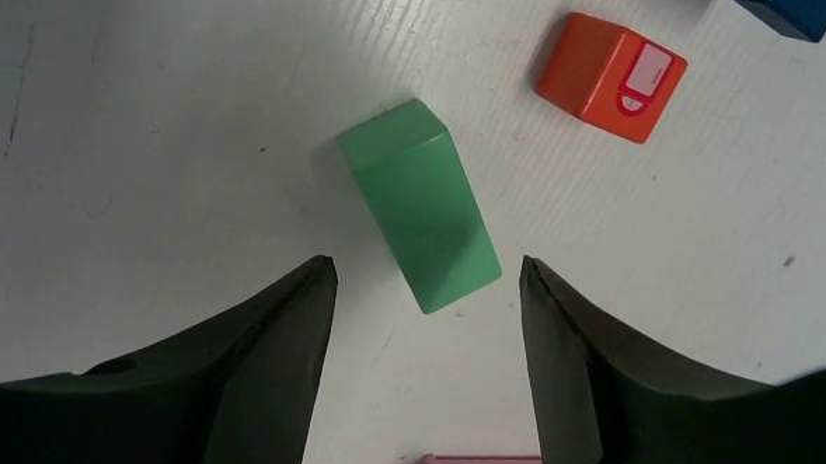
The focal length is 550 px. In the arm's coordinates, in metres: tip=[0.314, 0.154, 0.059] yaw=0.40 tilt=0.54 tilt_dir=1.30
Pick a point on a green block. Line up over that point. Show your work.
Green block: at (400, 152)
Where the gripper would land: (408, 240)
Gap right in the image ≈ -0.002 m
Gap up in the image ≈ 0.028 m
Image right, in the arm's axes = (cos(yaw), sin(yaw)) = (cos(0.40), sin(0.40)) = (0.921, 0.389)
Image up, in the arm's axes = (-sin(yaw), cos(yaw)) = (-0.389, 0.921)
Move = gap right · image right + gap up · image up = -0.002 · (0.921, 0.389) + 0.028 · (-0.389, 0.921) = (-0.013, 0.025) m
New position = tip + move = (0.314, 0.154) + (-0.013, 0.025) = (0.301, 0.179) m
Distance to move = √((-0.013)² + 0.025²) = 0.028 m
Lined up before moving (within 0.02 m)? 0.028 ≥ 0.02, so no
